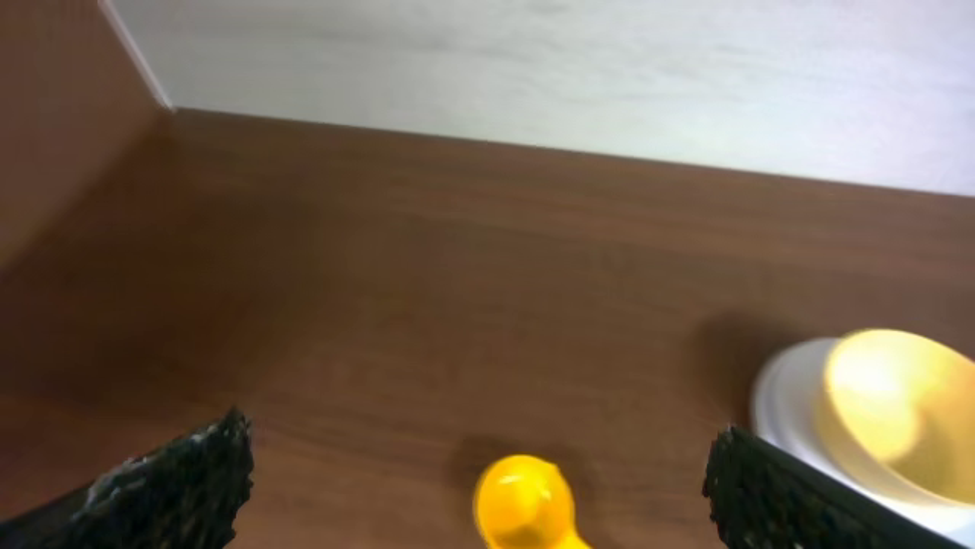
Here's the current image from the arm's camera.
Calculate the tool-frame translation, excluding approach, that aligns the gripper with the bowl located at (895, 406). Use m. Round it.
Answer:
Right by 0.30 m, then down by 0.18 m
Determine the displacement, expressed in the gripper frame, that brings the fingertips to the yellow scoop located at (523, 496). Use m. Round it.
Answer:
Right by 0.02 m, then down by 0.22 m, then forward by 0.17 m
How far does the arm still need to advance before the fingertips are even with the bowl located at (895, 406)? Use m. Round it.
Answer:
0.21 m
